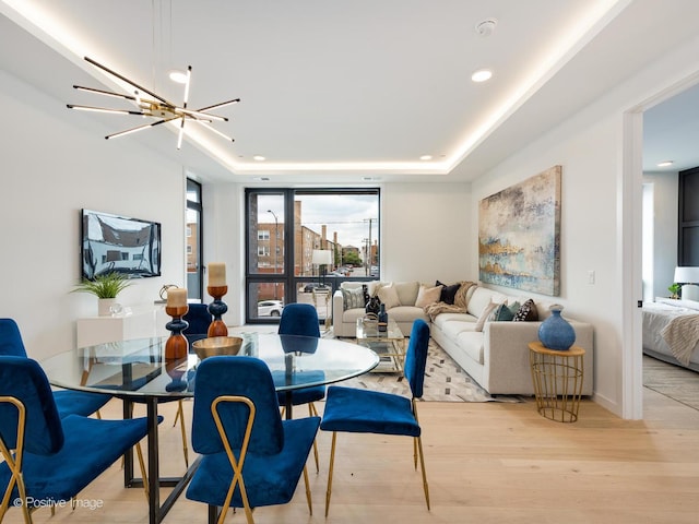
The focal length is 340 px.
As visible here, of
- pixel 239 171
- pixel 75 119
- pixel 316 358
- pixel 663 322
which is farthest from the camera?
pixel 239 171

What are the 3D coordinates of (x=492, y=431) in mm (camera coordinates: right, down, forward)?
(1025, 1222, 2459)

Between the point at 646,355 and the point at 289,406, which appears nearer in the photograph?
the point at 289,406

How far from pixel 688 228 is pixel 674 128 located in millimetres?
2508

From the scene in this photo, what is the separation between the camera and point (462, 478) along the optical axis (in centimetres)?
195

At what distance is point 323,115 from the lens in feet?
11.6

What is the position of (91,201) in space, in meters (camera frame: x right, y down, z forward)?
(-2.47, -0.58, 3.27)

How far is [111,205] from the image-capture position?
355cm

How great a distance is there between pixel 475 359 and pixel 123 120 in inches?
161

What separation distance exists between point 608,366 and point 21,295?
458 cm

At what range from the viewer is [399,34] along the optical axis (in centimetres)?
226

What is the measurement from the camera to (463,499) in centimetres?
178

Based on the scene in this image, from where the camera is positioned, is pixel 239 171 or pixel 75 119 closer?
pixel 75 119

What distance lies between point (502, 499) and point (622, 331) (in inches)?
64.3

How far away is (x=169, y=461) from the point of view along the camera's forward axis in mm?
2141

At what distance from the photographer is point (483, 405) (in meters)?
2.90

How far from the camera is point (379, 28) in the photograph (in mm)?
2203

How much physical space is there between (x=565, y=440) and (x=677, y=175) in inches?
224

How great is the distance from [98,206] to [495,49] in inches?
148

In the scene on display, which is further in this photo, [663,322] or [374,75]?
[663,322]

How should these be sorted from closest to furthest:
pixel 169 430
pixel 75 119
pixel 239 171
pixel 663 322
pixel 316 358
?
1. pixel 316 358
2. pixel 169 430
3. pixel 75 119
4. pixel 663 322
5. pixel 239 171

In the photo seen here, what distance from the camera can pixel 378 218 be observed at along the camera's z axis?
20.5 feet

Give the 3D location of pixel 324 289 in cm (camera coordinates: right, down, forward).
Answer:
(-45, 51, 620)
